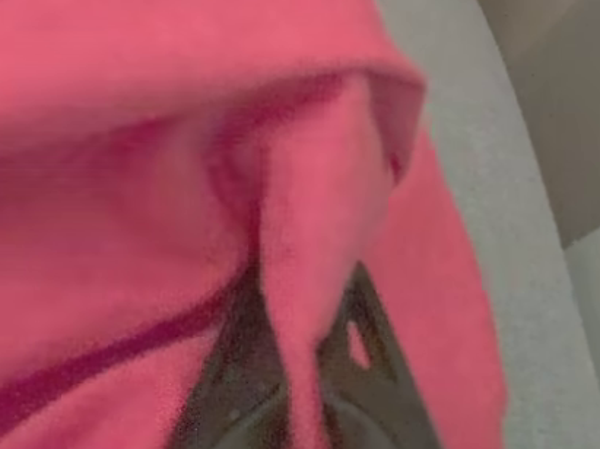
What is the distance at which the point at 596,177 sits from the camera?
0.493 metres

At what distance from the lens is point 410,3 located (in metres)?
0.345

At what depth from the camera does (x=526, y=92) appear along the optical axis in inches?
17.08

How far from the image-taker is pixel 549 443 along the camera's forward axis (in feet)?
0.838

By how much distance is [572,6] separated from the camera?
1.253 ft

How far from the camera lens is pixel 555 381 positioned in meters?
0.270

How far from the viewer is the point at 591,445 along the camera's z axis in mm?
265

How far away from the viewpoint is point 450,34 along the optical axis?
0.350 metres
